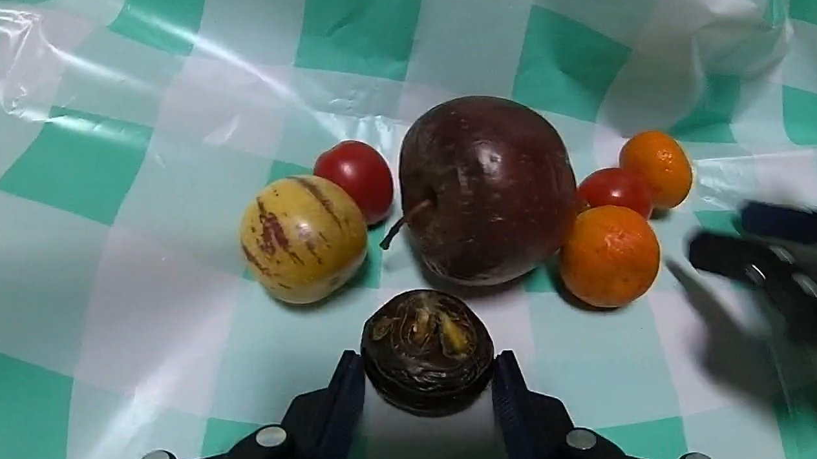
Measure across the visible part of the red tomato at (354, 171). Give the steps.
Physical size ≈ 3.4 cm
Endpoints: (330, 148), (390, 205)
Apparent size = √((390 − 330)² + (205 − 148)²) = 83 px
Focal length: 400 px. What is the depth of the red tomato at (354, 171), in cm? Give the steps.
Distance from the camera = focal length × physical size ÷ apparent size = 400 × 3.4 ÷ 83 = 16.4 cm
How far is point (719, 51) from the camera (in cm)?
14.8
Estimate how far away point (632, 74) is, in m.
0.18
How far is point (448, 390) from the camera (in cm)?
11.0
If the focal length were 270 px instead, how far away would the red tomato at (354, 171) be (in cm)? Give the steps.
Distance from the camera = focal length × physical size ÷ apparent size = 270 × 3.4 ÷ 83 = 11.1 cm
